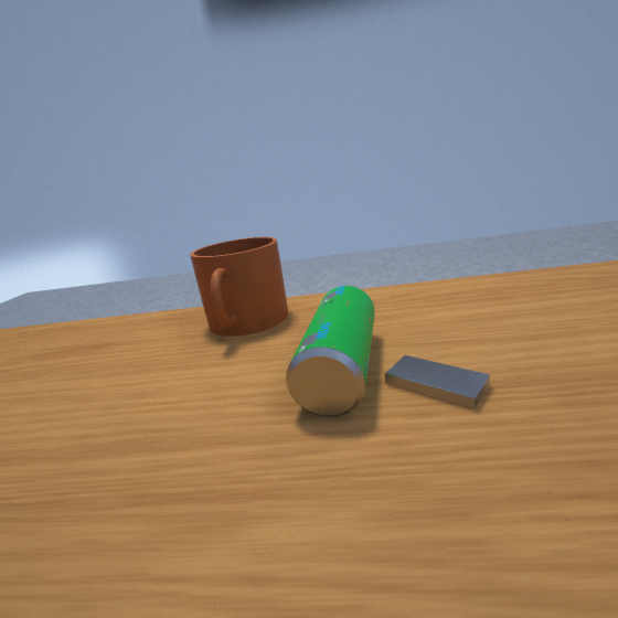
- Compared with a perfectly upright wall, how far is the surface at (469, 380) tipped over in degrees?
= 90
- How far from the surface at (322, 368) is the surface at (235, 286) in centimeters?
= 18.4
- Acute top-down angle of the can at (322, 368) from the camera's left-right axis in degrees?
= 78
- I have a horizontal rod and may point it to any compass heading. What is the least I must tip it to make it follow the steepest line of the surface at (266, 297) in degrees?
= 89
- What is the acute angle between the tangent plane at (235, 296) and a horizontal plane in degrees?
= 90
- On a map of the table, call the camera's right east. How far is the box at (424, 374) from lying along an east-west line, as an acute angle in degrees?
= 41
